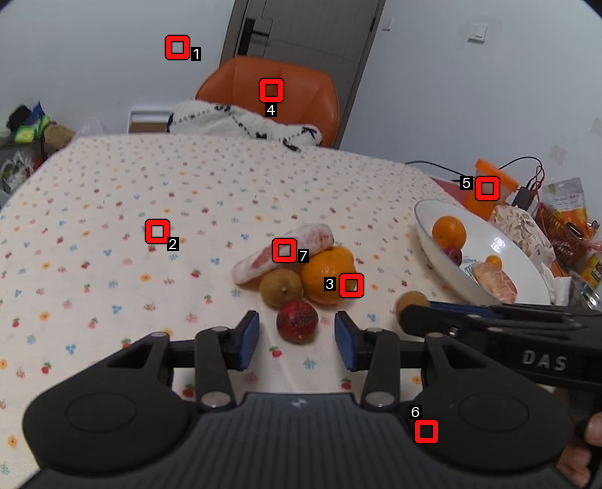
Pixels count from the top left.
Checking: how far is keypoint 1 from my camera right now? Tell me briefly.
Approximately 1124 millimetres.
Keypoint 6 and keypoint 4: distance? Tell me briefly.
It's about 990 millimetres.
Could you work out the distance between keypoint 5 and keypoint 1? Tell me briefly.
Somewhere around 1590 millimetres.
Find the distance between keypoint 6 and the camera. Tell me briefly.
It's 46 millimetres away.
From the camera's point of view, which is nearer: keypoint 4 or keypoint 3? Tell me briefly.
Keypoint 3, I think.
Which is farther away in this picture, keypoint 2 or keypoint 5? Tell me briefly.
keypoint 5
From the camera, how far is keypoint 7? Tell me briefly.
Keypoint 7 sits about 180 millimetres away.
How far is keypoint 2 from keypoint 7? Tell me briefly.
Straight line: 117 millimetres.
